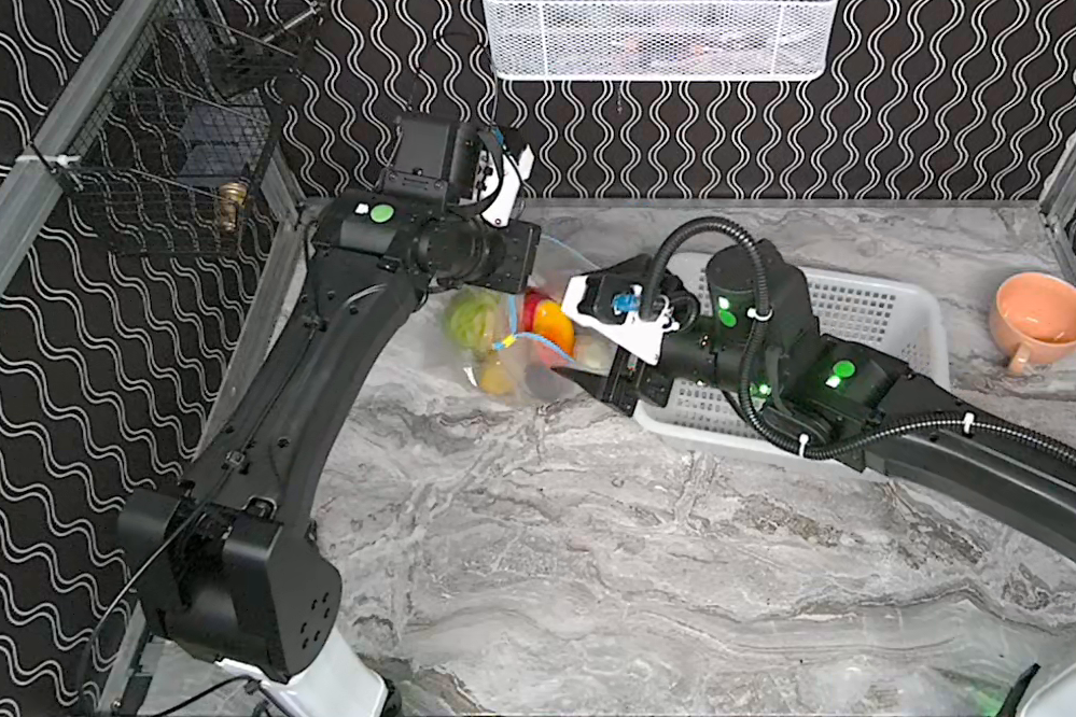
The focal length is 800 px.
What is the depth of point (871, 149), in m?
1.201
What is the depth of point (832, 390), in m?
0.566
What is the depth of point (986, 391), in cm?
102.6
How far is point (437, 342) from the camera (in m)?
1.049
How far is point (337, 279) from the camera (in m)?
0.525
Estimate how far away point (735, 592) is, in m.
0.867
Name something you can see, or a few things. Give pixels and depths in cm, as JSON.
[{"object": "orange ceramic cup", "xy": [1034, 318], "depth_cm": 106.5}, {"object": "brass fitting in basket", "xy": [231, 194], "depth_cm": 82.9}]
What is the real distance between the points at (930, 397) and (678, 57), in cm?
52.2
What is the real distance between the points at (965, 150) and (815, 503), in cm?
59.9
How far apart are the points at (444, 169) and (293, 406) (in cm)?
22.0
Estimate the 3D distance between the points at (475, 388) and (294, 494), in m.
0.533
